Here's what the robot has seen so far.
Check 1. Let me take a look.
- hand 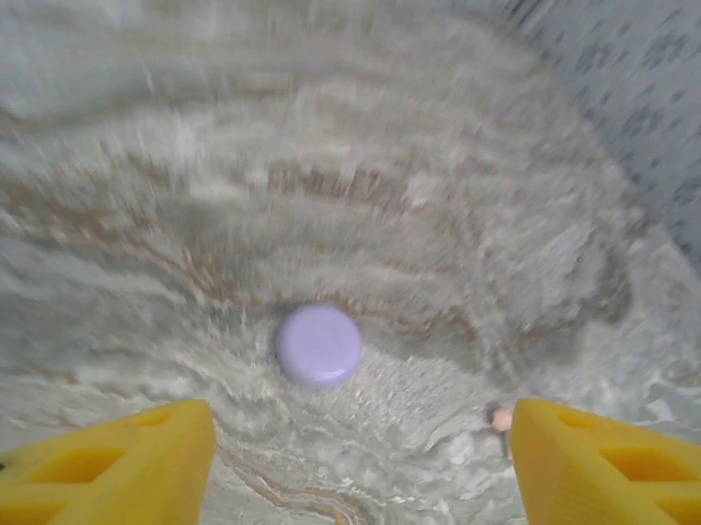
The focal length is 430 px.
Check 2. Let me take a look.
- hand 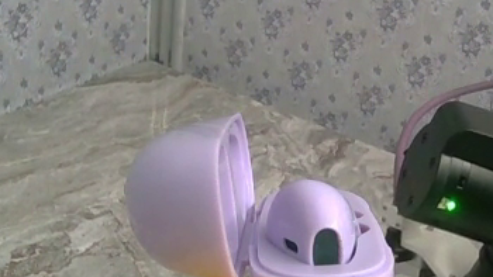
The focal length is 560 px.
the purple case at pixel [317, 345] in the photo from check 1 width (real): 5 centimeters
